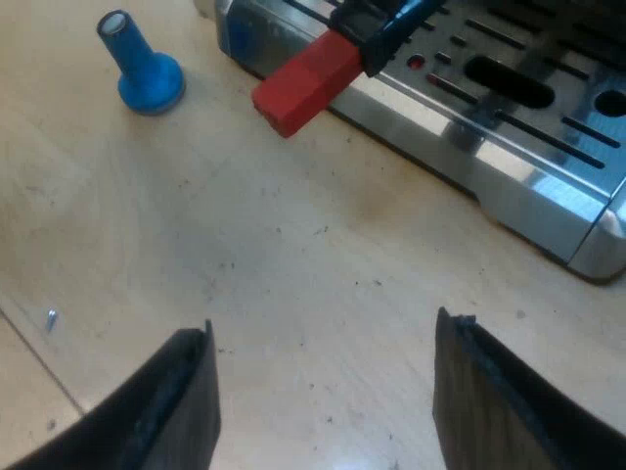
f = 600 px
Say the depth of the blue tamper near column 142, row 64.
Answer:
43.3 cm
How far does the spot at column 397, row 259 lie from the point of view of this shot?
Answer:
37.6 cm
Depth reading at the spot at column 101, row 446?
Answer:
7.6 cm
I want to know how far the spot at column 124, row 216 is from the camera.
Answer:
42.6 cm
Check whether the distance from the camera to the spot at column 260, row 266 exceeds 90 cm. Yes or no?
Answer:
no
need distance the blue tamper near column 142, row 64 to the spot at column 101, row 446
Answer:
40.3 cm
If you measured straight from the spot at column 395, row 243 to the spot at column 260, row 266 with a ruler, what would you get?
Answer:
8.9 cm
